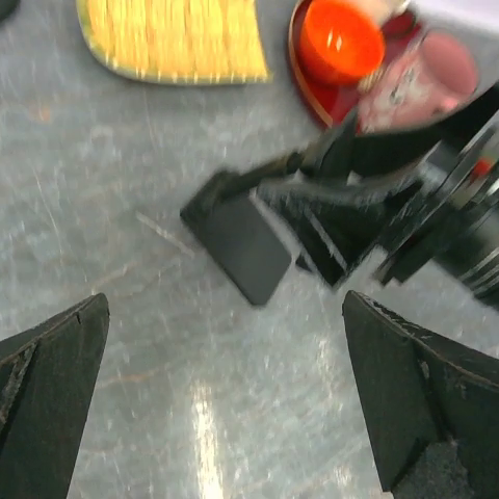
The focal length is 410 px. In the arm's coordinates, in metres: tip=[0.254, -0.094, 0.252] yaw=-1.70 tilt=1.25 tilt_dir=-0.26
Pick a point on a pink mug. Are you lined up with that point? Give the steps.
Pink mug: at (434, 77)
Where the gripper would land if it went straight down: (134, 359)
Error right in the picture ≈ 0.287 m
Error up in the picture ≈ 0.298 m
Picture right, in the arm's axes = (cos(yaw), sin(yaw)) = (cos(-1.70), sin(-1.70)) = (-0.129, -0.992)
Picture up, in the arm's axes = (-sin(yaw), cos(yaw)) = (0.992, -0.129)
Move = error right × picture right + error up × picture up = 0.287 × (-0.129, -0.992) + 0.298 × (0.992, -0.129) = (0.259, -0.323) m
Goal = tip + move = (0.254, -0.094) + (0.259, -0.323) = (0.513, -0.417) m
Length of the move = √(0.259² + (-0.323)²) = 0.414 m
Lined up (within 0.02 m)? 0.414 ≥ 0.02, so no
